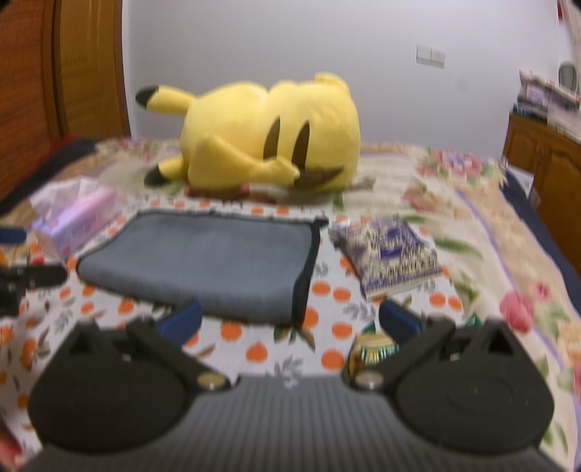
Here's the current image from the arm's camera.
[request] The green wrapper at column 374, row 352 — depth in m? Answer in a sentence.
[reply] The depth of the green wrapper at column 374, row 352 is 0.18 meters.
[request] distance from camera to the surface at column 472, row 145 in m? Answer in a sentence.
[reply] The distance between the lens and the surface at column 472, row 145 is 1.33 meters.
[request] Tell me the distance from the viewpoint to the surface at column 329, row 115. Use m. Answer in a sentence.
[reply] Relative to the camera, the surface at column 329, row 115 sits at a depth of 0.45 meters.
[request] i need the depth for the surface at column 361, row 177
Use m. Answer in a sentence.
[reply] The surface at column 361, row 177 appears at a camera distance of 0.60 meters.
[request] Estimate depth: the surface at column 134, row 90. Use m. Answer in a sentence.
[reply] The surface at column 134, row 90 has a depth from the camera of 1.48 meters.
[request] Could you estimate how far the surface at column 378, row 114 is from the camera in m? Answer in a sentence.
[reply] The camera is separated from the surface at column 378, row 114 by 1.37 meters.
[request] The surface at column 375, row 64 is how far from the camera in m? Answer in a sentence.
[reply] The camera sees the surface at column 375, row 64 at a depth of 1.21 meters.
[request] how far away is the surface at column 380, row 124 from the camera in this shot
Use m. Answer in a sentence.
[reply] The range from the camera to the surface at column 380, row 124 is 1.41 meters.
